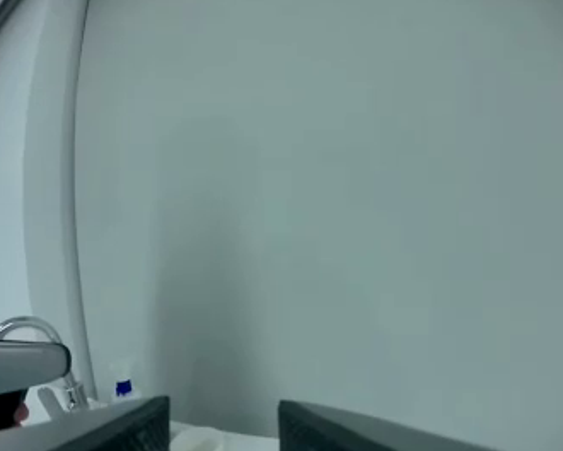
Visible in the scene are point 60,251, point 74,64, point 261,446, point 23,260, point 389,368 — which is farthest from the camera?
point 74,64

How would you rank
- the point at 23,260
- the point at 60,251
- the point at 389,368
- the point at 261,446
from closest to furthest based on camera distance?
the point at 261,446
the point at 389,368
the point at 23,260
the point at 60,251

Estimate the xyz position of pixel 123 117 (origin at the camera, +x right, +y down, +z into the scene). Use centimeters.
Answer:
(-39.1, -29.8, 58.6)

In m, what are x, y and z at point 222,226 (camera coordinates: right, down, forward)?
(-0.111, 0.000, 0.485)

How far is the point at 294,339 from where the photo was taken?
430mm

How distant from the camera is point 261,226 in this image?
46.8 centimetres

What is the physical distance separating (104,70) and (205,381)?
90.6 centimetres

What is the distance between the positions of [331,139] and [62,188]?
28.29 inches

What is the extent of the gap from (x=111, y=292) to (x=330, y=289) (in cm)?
52.0

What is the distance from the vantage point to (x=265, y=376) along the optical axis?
43.2cm

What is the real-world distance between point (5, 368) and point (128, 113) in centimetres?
67.0

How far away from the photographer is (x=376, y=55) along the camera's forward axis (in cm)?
45.4

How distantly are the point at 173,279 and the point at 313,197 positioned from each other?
32.5 cm

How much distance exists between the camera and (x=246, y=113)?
0.500 m

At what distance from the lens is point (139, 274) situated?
52.3 centimetres

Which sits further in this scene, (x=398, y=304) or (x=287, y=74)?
(x=287, y=74)

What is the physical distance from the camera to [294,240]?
451 mm

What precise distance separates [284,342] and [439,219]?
33.4 cm

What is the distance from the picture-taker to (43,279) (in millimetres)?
482

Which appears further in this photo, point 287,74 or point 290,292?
point 287,74

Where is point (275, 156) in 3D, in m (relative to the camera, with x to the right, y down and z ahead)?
(-0.009, -0.126, 0.477)

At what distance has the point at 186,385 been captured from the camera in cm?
46.7
